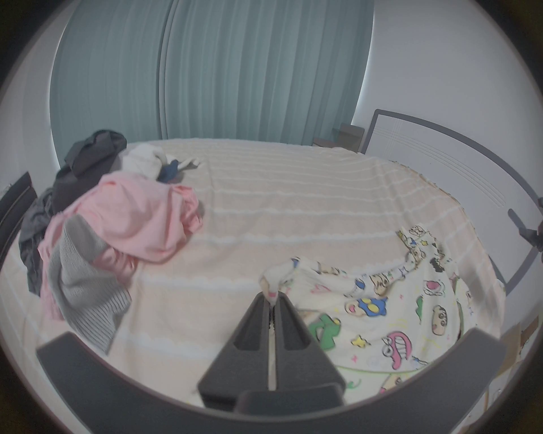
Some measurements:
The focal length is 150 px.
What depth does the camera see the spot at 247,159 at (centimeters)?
55.7 centimeters
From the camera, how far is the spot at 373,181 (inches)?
20.9 inches
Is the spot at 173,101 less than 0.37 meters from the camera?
nope
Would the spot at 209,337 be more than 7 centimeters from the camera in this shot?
yep
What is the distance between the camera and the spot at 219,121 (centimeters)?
102.0 centimeters
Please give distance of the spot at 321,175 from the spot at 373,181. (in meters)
0.241 meters
